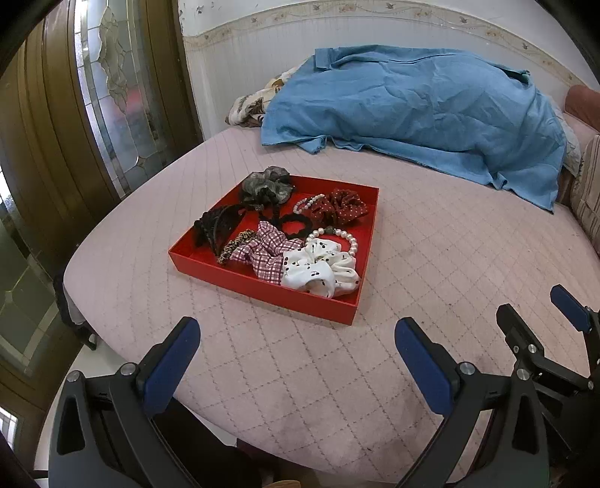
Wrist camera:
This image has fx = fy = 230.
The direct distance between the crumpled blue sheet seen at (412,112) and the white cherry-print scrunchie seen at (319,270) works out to 53.1 cm.
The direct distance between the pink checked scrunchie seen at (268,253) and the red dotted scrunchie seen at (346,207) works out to 13.4 cm.
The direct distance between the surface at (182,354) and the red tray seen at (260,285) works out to 13.9 cm.
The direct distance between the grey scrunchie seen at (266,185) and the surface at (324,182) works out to 9.8 cm.
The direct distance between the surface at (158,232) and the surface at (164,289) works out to 14.8 cm.
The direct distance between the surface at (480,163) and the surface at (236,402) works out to 72.8 cm.
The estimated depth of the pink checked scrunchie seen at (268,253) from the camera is 27.0 cm.
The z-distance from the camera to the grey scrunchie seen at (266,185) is 33.6 cm.
